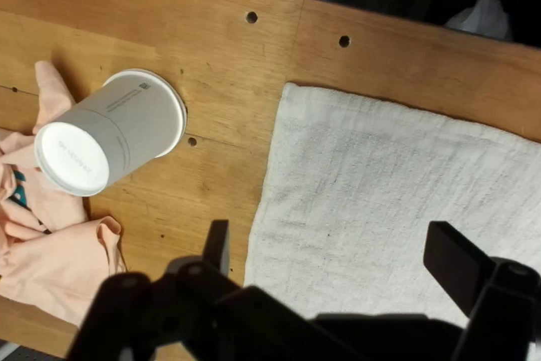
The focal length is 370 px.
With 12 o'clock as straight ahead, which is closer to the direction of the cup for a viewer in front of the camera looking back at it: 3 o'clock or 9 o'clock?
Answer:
3 o'clock
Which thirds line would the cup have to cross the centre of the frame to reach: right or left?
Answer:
right
